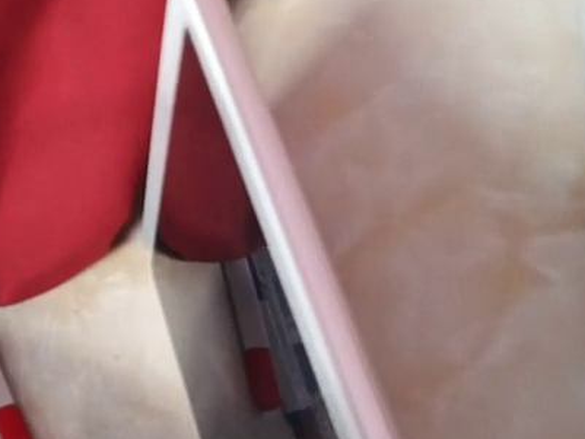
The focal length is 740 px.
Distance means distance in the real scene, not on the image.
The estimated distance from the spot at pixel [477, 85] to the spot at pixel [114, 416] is seven inches.
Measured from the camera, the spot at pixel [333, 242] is eight inches away.
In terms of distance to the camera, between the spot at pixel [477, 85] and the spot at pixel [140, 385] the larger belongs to the spot at pixel [140, 385].
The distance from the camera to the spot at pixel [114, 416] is ten inches.
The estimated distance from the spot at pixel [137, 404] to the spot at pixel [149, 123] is four inches.
